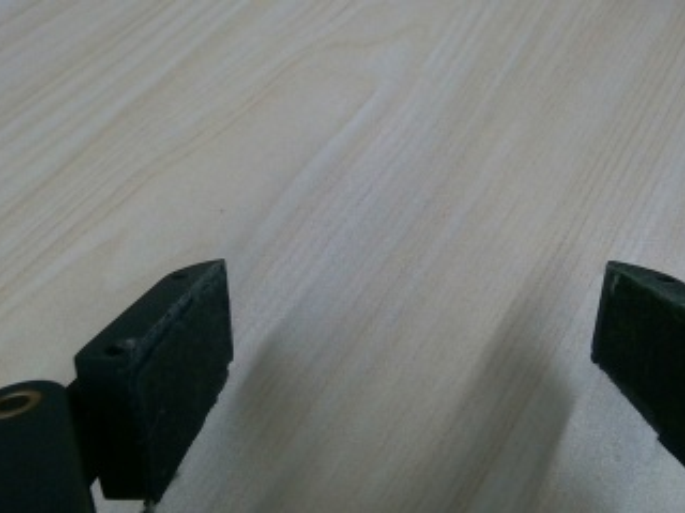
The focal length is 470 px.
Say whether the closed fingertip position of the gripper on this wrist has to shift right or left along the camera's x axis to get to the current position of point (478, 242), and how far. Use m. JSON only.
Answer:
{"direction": "right", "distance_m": 0.019}

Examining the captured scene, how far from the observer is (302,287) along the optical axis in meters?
0.12

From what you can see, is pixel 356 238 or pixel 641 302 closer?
pixel 641 302

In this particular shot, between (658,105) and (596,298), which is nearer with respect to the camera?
(596,298)

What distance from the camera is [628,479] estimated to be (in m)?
0.10

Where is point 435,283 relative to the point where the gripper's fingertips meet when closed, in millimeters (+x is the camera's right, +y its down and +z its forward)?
(7, -1, 6)

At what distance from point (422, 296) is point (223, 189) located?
0.210 ft

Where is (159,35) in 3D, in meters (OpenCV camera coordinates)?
(-0.062, -0.076, 0.162)

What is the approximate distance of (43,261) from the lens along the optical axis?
12.9cm

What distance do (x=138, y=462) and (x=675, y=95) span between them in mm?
171

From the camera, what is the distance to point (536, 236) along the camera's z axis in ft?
0.40

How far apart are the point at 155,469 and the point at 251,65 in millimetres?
127

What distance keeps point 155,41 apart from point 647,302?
0.540ft

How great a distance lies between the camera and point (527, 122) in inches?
5.41

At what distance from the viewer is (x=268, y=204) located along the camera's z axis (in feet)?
0.43

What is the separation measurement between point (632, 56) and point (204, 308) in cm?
15.4

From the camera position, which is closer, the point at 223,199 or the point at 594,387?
the point at 594,387

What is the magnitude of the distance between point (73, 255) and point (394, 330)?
0.290ft

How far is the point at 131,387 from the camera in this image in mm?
64

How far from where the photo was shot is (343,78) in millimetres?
149

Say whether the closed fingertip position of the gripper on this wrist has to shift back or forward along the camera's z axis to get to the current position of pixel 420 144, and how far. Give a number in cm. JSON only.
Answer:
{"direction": "forward", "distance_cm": 2.4}

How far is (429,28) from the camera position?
0.511 feet

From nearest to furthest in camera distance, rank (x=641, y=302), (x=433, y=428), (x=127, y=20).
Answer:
(x=641, y=302)
(x=433, y=428)
(x=127, y=20)

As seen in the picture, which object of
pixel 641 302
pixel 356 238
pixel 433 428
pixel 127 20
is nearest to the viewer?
pixel 641 302

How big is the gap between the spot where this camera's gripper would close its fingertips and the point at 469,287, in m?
0.02

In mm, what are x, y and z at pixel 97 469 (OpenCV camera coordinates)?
(-34, 30, 67)

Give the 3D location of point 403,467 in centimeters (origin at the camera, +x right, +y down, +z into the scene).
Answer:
(1.4, 4.7, 10.2)
